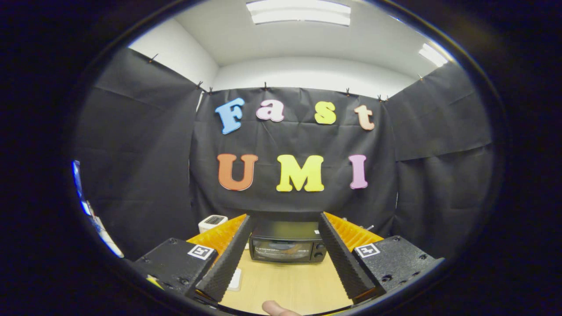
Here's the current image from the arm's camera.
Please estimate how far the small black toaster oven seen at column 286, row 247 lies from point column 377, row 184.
939 millimeters
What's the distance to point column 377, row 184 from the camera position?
1000 millimeters
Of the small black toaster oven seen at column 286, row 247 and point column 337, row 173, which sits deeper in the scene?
point column 337, row 173
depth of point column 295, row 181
1014 millimeters
